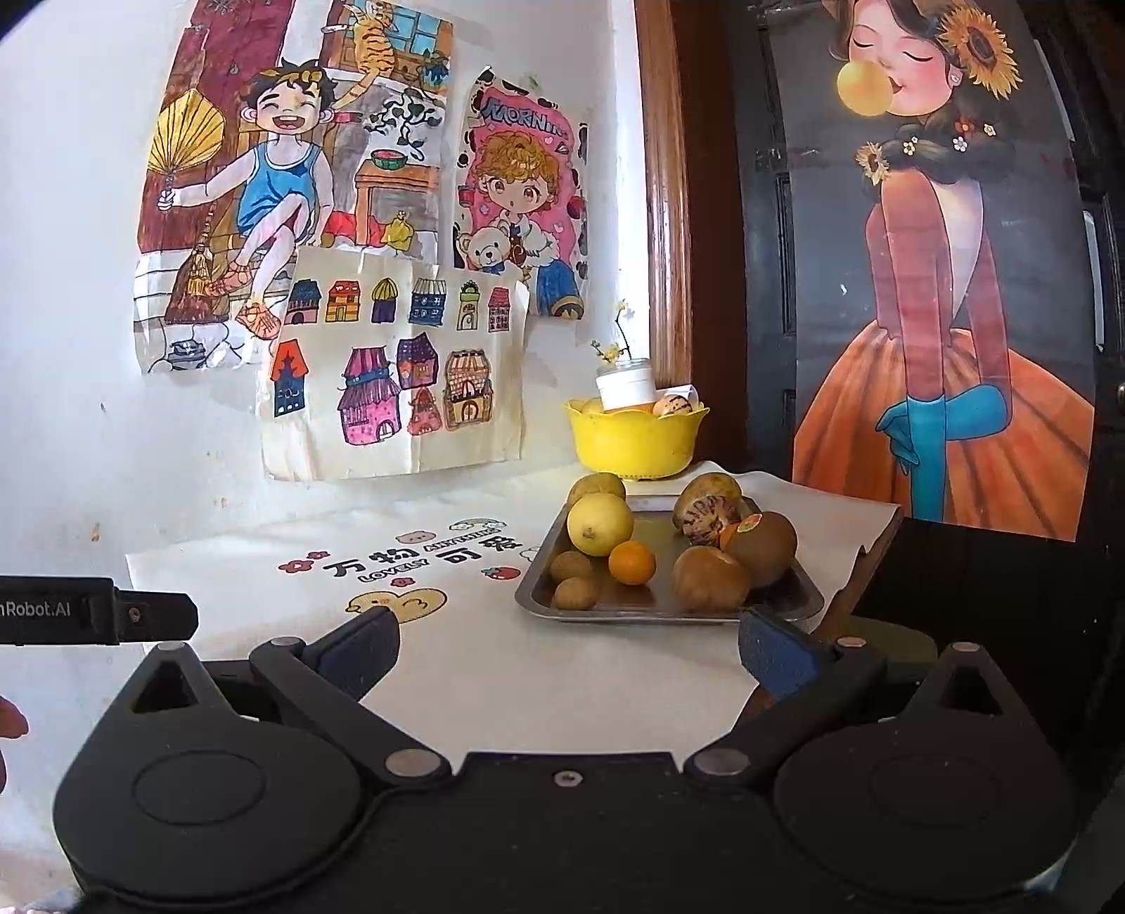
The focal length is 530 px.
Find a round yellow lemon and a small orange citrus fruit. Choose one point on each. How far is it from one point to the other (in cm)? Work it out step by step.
Round yellow lemon: pixel (599, 522), depth ≈ 43.2 cm
Small orange citrus fruit: pixel (631, 563), depth ≈ 38.4 cm
Difference across the image ≈ 3.4 cm
Depth difference = 43.2 - 38.4 = 4.8 cm
Straight-line distance = sqrt(difference across the image^2 + depth difference^2) = sqrt(3.4^2 + 4.8^2) = 5.9 cm
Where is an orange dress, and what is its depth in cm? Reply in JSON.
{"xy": [1017, 480], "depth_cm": 67.3}
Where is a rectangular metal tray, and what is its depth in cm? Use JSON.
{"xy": [794, 597], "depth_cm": 33.6}
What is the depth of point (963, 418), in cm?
72.4
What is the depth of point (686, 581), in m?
0.33
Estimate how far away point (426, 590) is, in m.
0.38
